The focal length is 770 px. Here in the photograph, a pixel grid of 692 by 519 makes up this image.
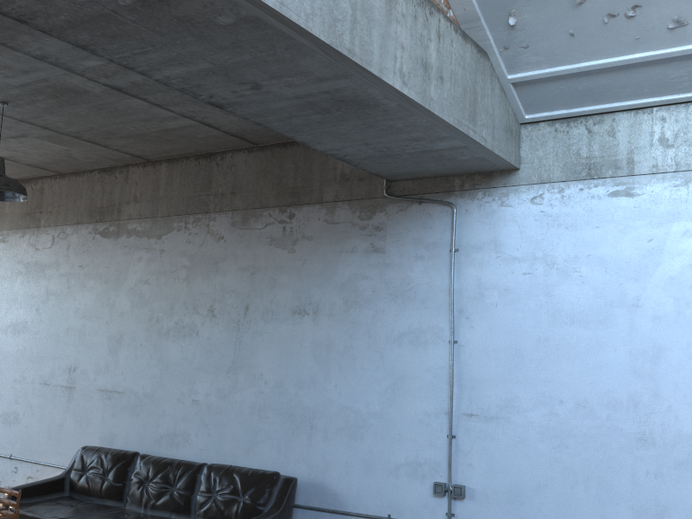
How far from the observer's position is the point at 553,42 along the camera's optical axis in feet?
16.5

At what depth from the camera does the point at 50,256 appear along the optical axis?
8.47 meters

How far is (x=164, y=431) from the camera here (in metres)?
7.27

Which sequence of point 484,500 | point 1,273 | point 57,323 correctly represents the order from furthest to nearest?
point 1,273 > point 57,323 > point 484,500

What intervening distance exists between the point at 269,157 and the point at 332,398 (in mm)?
2253

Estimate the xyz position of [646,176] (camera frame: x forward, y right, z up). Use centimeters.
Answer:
(525, 205, 57)

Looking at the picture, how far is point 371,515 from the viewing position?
601 centimetres

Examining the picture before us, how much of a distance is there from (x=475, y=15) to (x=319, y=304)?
107 inches

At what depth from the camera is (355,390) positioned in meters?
6.24

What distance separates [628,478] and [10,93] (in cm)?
523

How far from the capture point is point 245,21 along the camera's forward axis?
129 inches

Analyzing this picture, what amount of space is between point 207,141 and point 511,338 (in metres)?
3.29

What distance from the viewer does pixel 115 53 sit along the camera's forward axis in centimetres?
369

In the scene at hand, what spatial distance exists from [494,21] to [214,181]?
3.31 m

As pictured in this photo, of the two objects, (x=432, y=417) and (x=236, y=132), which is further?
(x=236, y=132)

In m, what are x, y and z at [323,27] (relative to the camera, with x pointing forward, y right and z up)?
(3.47, -0.10, 1.06)

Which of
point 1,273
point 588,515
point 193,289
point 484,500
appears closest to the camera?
point 588,515

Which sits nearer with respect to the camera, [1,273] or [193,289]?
[193,289]

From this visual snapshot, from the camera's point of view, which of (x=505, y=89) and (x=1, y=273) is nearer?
(x=505, y=89)

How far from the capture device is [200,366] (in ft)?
23.4

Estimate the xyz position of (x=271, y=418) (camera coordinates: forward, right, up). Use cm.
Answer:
(664, -64, -136)

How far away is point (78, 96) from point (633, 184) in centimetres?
413

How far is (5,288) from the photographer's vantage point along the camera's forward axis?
8823 mm
